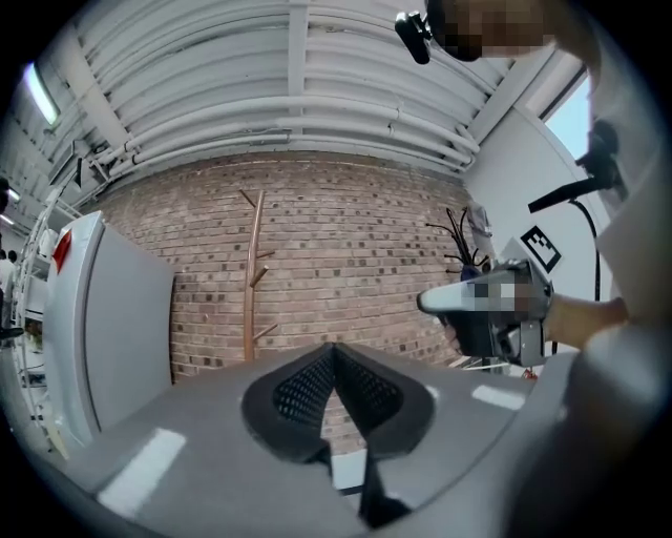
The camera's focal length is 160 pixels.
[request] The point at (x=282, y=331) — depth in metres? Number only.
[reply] 0.752
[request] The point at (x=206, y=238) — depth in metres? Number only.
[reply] 0.817
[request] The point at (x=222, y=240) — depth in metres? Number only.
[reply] 0.831
